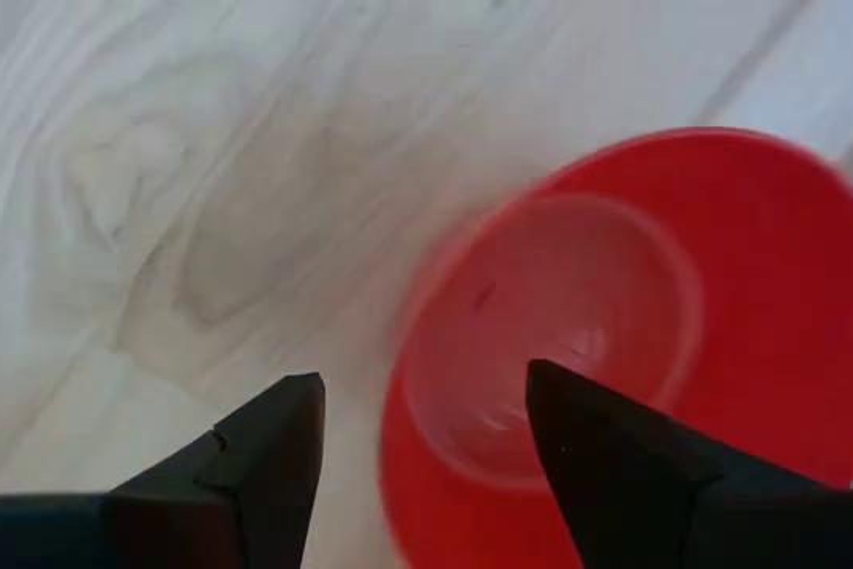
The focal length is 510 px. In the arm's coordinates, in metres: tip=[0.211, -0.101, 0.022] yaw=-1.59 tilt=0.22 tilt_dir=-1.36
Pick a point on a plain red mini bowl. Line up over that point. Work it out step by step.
Plain red mini bowl: pixel (670, 271)
Spot straight below the gripper: (388, 328)
Gap right in the picture: about 0.075 m
Gap up in the picture: about 0.015 m
Picture right, in the arm's axes = (cos(yaw), sin(yaw)) = (cos(-1.59), sin(-1.59)) = (-0.019, -1.000)
Picture up, in the arm's axes = (-sin(yaw), cos(yaw)) = (1.000, -0.019)
Move = gap right * picture right + gap up * picture up = 0.075 * (-0.019, -1.000) + 0.015 * (1.000, -0.019) = (0.014, -0.075) m
Target = tip + move = (0.211, -0.101) + (0.014, -0.075) = (0.225, -0.176) m
Distance to move = sqrt(0.014^2 + (-0.075)^2) = 0.076 m
Lined up to begin with (within 0.02 m)? 0.076 >= 0.02, so no
